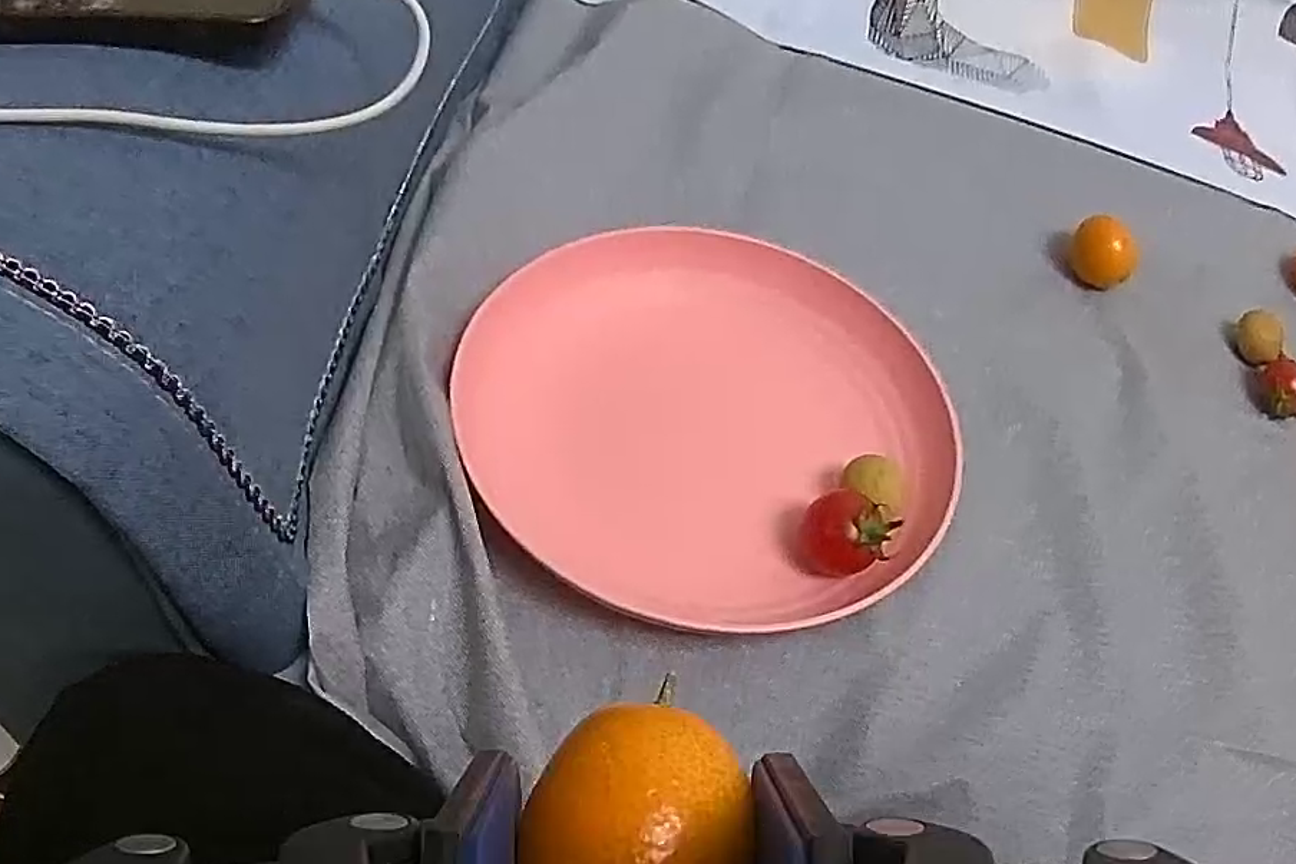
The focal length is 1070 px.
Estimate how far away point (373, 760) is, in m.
0.328
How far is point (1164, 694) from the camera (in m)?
0.392
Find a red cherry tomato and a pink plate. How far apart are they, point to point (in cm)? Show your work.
Red cherry tomato: at (849, 535), depth: about 38.6 cm
Pink plate: at (657, 393), depth: about 43.1 cm
Difference in the image plane: about 9.0 cm
Depth difference = 43.1 - 38.6 = 4.5 cm
Distance = sqrt(difference in the image plane^2 + depth difference^2) = sqrt(9.0^2 + 4.5^2) = 10.1 cm
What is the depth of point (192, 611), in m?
0.287
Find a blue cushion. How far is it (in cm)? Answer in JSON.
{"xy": [139, 308], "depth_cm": 25.7}
